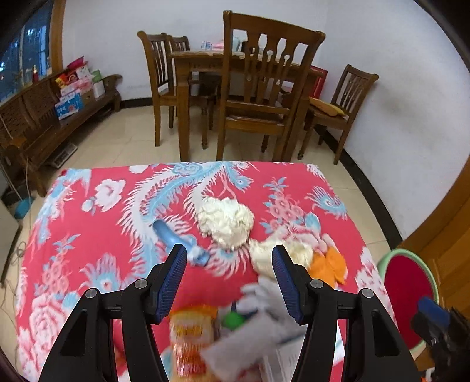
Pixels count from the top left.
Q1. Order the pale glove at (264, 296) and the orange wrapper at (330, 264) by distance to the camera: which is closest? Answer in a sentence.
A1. Between the pale glove at (264, 296) and the orange wrapper at (330, 264), the lens is nearest to the pale glove.

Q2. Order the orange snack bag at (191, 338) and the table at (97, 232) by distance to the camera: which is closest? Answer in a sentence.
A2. Between the orange snack bag at (191, 338) and the table at (97, 232), the lens is nearest to the orange snack bag.

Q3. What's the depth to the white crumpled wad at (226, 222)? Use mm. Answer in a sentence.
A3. The white crumpled wad at (226, 222) appears at a camera distance of 190 mm.

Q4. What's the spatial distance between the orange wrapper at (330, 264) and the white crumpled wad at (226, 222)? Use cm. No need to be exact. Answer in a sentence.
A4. The vector from the orange wrapper at (330, 264) to the white crumpled wad at (226, 222) has a length of 14 cm.

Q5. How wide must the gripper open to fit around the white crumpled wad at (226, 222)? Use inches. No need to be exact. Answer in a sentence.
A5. The estimated width of the white crumpled wad at (226, 222) is 3 in.

